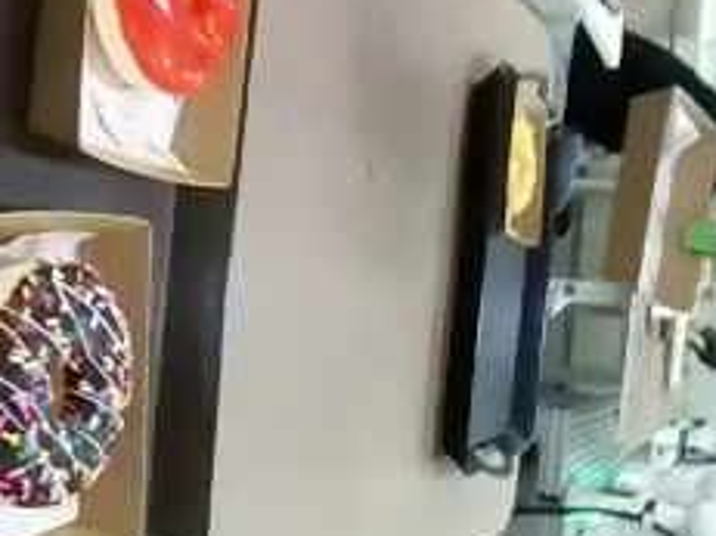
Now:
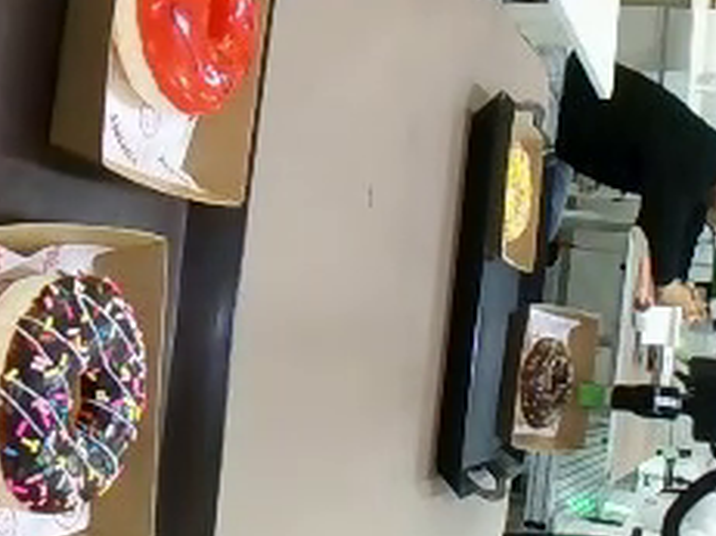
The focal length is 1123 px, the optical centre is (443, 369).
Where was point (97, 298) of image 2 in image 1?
[77, 287]
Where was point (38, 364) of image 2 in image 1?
[17, 356]
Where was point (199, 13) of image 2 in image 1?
out of view
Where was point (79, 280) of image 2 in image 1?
[58, 268]
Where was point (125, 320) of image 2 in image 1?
[108, 309]
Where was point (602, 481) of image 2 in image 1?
[615, 453]
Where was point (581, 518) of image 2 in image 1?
[593, 491]
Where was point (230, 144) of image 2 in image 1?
[218, 123]
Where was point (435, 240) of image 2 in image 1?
[436, 215]
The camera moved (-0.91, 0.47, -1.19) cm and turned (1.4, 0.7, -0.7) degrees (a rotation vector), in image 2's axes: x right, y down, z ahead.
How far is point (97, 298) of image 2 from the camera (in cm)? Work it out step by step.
Match in image 1: (77, 287)
Lens distortion: too large to triangulate
Estimated depth ~ 41.6 cm
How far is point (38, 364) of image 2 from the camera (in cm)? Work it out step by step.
Match in image 1: (17, 356)
Lens distortion: too large to triangulate
Estimated depth ~ 38.7 cm
